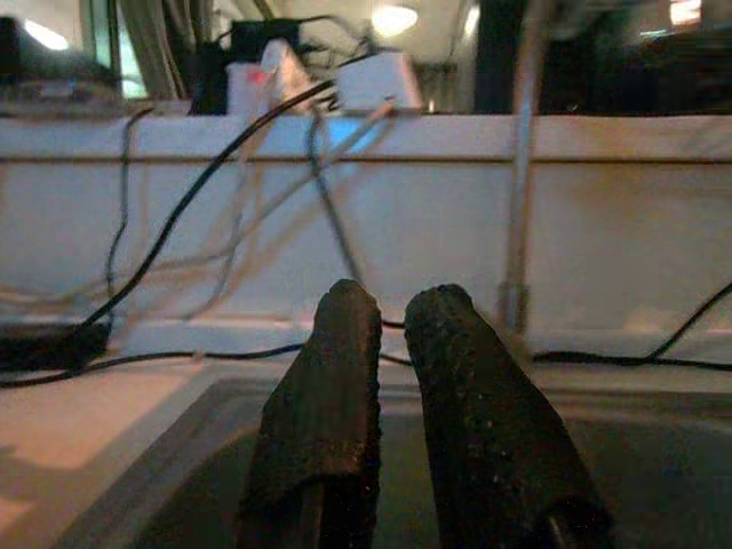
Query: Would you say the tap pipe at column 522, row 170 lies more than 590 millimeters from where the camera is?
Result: no
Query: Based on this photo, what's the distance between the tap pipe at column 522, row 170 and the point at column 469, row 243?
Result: approximately 8.3 centimeters
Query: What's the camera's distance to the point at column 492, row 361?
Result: approximately 7.2 centimeters
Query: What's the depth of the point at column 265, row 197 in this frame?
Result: approximately 42.8 centimeters
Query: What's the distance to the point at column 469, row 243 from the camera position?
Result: approximately 42.6 centimeters
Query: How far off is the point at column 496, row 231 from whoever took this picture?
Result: approximately 42.2 centimeters
